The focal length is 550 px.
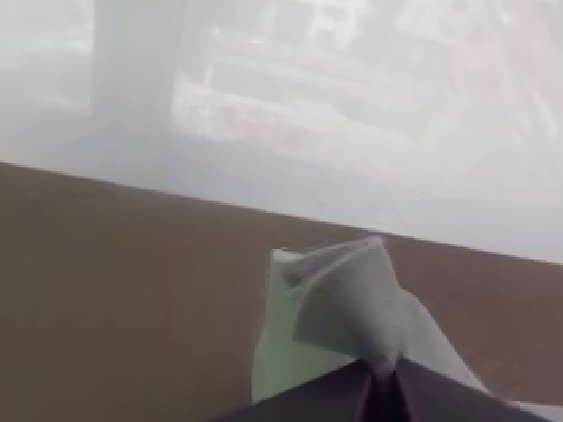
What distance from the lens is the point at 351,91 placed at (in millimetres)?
492

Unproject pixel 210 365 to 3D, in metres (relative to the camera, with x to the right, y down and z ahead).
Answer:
(-0.031, 0.063, 0.219)

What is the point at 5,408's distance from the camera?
18.7cm

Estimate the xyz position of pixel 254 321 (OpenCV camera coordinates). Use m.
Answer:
(-0.013, 0.048, 0.237)

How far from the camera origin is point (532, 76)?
463mm

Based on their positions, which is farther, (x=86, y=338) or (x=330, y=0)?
(x=330, y=0)

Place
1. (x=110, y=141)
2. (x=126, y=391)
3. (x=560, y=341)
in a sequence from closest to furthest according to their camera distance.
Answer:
(x=126, y=391)
(x=560, y=341)
(x=110, y=141)

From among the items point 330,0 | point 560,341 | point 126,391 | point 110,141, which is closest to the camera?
point 126,391

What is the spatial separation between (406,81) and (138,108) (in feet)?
0.83

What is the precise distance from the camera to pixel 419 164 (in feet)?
1.82

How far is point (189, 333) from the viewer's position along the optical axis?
22.7 cm

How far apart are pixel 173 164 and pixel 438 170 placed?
0.28 meters

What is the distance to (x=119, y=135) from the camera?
53.2cm

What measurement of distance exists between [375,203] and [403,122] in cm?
11.8

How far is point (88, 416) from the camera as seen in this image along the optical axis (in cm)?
19.4

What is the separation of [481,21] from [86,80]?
359 mm

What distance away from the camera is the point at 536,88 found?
0.47 meters

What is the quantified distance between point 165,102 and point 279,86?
0.11 meters

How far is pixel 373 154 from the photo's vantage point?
0.55 m

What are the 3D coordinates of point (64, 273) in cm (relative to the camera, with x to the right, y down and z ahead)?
(-9.8, 2.7, 23.0)

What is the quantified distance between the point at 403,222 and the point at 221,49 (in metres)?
0.30

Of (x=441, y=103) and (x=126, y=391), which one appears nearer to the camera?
(x=126, y=391)

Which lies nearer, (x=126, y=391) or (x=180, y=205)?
(x=126, y=391)
